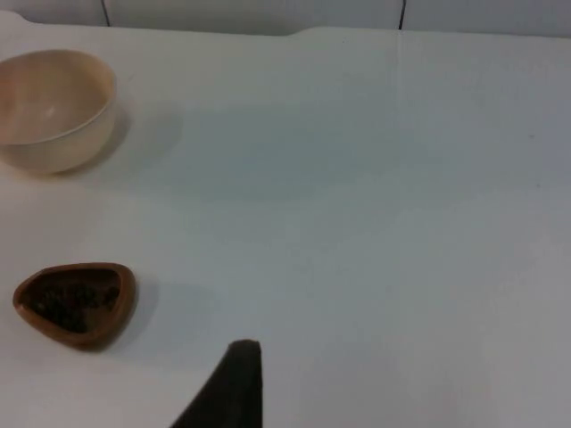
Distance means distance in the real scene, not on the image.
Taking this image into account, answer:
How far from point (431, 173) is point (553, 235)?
0.125 m

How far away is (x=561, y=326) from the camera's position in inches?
17.04

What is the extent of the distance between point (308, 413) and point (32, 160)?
0.336 metres

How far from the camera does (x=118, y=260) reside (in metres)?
0.480

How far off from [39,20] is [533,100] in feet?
2.141

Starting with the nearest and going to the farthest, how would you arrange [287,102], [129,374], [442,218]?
[129,374]
[442,218]
[287,102]

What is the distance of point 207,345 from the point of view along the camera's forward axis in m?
0.426

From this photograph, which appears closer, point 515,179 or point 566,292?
point 566,292

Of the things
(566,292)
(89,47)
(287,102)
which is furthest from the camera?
(89,47)

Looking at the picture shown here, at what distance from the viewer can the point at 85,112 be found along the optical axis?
1.936 ft

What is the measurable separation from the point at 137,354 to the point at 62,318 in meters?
0.070

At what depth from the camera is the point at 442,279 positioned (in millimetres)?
463

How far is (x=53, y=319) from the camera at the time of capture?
433mm

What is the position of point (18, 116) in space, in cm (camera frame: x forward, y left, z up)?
(56.7, 27.5, 11.7)

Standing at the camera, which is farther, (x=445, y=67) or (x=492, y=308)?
(x=445, y=67)

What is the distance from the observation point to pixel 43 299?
0.441 metres

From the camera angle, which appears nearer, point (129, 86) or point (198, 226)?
point (198, 226)

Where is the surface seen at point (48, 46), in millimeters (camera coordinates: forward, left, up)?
(702, 301, 234)

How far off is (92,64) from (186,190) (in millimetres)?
169

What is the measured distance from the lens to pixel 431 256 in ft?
1.573

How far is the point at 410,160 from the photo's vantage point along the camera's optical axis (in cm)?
55.9

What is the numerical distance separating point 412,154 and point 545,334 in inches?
8.76

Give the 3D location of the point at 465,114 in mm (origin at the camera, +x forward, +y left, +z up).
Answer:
(607, -200, 128)
